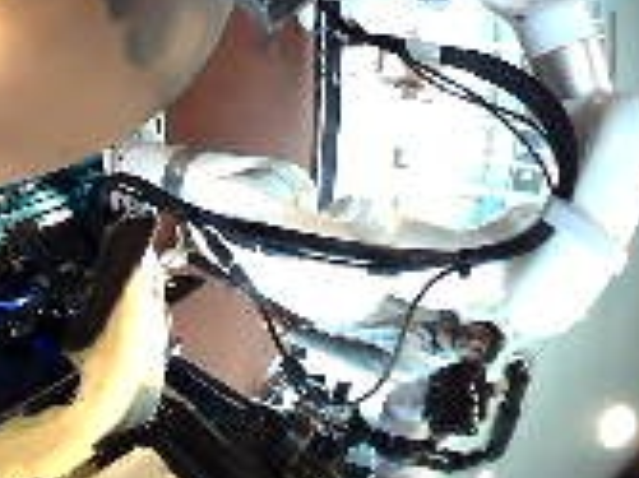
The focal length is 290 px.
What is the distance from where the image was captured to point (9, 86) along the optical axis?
146mm

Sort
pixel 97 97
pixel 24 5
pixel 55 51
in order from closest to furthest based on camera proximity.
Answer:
pixel 24 5 < pixel 55 51 < pixel 97 97

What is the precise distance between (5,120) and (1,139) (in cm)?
2.2

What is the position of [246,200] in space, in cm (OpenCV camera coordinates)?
(-7.5, -3.8, 30.0)

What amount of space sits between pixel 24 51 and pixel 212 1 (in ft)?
1.12

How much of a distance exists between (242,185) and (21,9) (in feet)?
1.05

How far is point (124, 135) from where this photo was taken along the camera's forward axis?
0.31m

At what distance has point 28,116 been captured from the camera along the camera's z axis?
181 millimetres

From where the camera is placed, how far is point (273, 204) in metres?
0.29

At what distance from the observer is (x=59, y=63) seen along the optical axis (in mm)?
185

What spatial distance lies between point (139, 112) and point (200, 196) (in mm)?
158

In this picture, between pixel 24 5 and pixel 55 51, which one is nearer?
pixel 24 5

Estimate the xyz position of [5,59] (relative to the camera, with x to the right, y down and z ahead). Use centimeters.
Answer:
(-29.9, -15.6, 12.9)

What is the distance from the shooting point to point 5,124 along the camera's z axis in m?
0.16

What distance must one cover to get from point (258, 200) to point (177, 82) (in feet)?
0.85

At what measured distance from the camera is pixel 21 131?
180 mm

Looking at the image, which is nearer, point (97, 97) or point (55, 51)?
point (55, 51)

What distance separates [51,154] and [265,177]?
260mm

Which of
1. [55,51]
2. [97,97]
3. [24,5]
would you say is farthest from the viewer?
[97,97]

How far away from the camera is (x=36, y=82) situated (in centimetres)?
17.2

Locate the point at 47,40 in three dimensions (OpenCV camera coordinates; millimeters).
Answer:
(-278, -196, 160)

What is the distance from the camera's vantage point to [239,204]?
0.30m
